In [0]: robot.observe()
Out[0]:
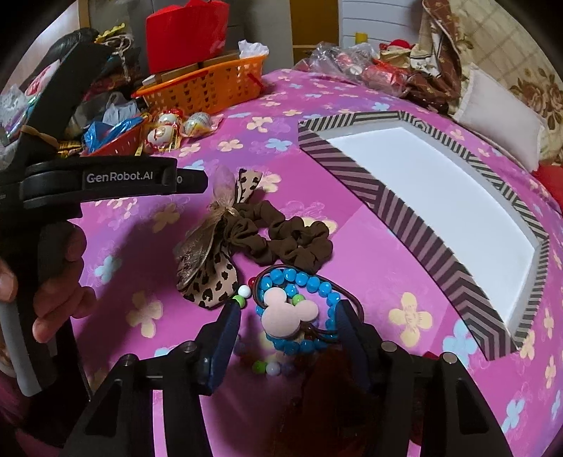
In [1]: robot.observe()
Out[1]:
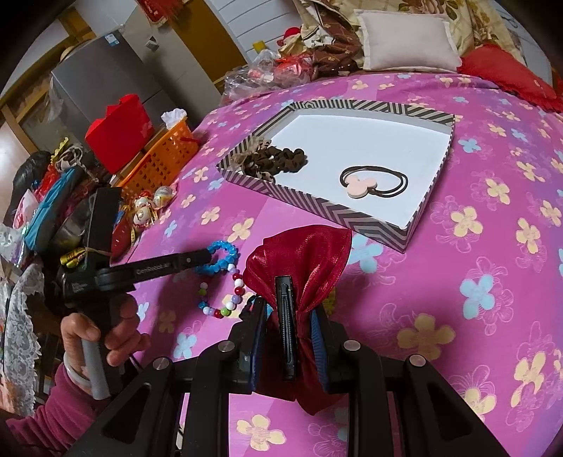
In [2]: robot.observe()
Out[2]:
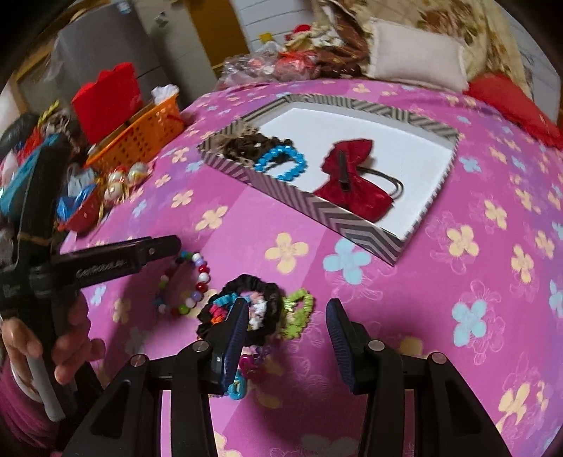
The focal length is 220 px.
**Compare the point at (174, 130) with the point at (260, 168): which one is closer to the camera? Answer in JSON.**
{"result": "point at (260, 168)"}

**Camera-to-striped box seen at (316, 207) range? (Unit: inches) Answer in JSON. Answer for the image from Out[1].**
{"result_in": 9}

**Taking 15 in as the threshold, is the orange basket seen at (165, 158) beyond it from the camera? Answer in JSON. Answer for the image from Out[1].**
{"result": true}

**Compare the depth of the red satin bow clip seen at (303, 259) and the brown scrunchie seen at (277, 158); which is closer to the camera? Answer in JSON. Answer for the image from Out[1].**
{"result": "red satin bow clip"}

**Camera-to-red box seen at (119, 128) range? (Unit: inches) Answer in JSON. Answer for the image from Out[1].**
{"result_in": 15}

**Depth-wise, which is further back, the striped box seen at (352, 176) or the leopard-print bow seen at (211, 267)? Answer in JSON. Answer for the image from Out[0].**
{"result": "striped box"}

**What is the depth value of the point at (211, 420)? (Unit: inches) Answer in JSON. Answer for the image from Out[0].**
{"result_in": 4}

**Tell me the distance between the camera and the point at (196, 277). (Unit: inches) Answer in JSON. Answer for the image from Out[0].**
{"result_in": 6}

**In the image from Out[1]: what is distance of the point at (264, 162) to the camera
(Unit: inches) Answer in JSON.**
{"result_in": 12}

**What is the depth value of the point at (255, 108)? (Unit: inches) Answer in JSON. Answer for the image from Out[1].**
{"result_in": 24}

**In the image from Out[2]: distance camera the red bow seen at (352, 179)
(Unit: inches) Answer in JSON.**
{"result_in": 8}

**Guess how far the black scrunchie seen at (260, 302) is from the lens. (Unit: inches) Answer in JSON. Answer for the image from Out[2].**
{"result_in": 6}

